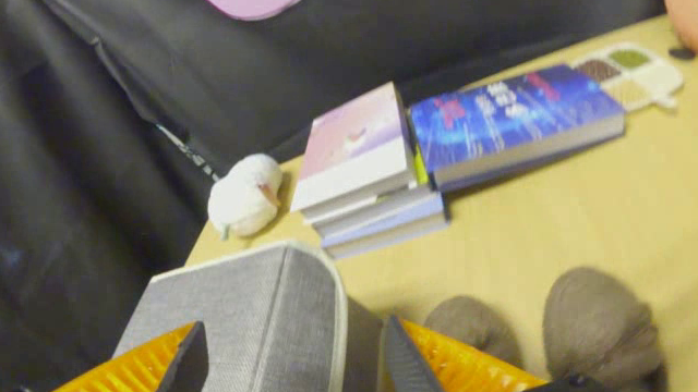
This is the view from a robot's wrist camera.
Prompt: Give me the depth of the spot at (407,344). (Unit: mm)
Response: ~116 mm

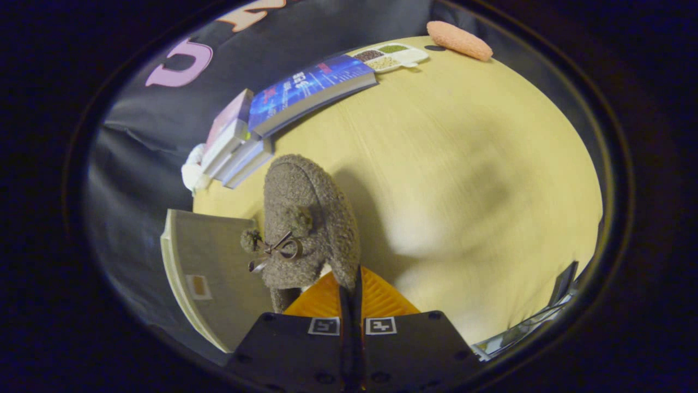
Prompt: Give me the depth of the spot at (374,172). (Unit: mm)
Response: ~235 mm

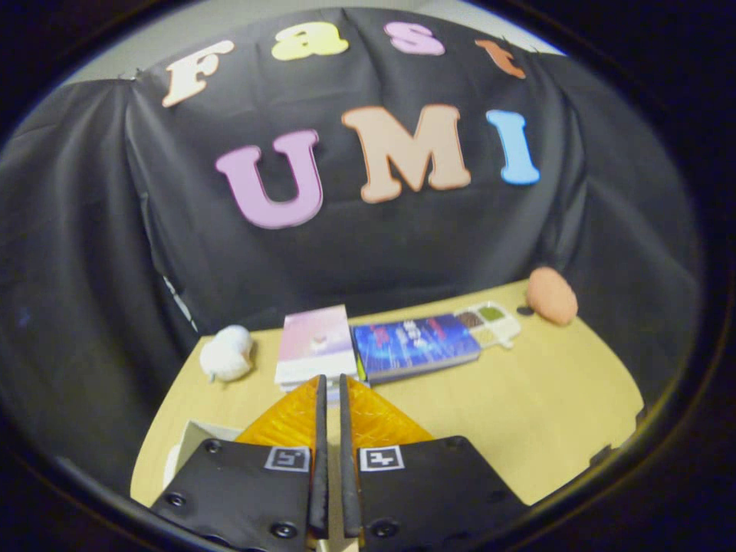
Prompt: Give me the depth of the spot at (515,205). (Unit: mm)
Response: ~747 mm

